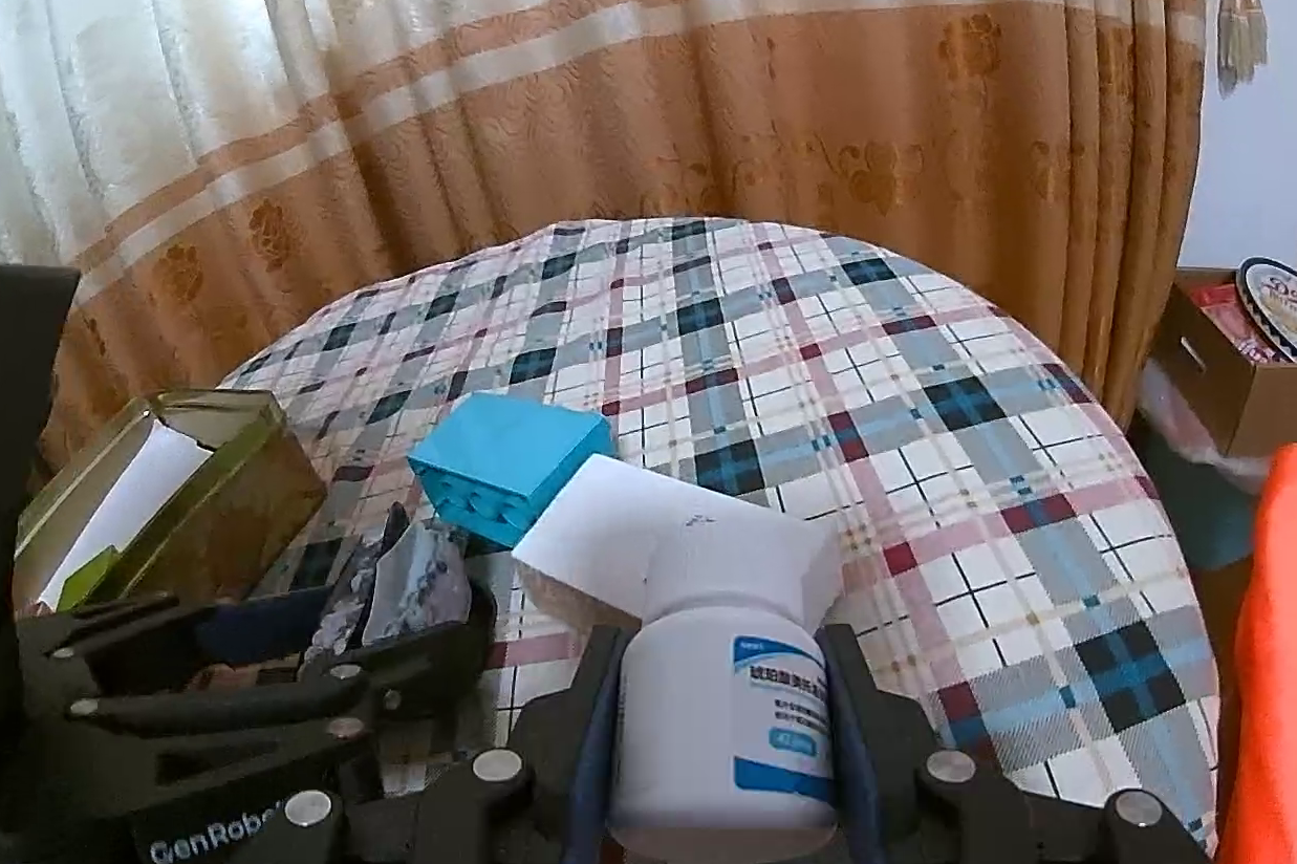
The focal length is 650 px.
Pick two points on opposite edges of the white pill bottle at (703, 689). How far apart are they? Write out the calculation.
True span ≈ 3.2 cm
Edges: (620, 685), (828, 696)
Span in pixels = √((828 − 620)² + (696 − 685)²) = 208 px
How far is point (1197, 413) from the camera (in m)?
0.675
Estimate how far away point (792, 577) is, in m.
0.110
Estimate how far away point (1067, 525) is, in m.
0.154
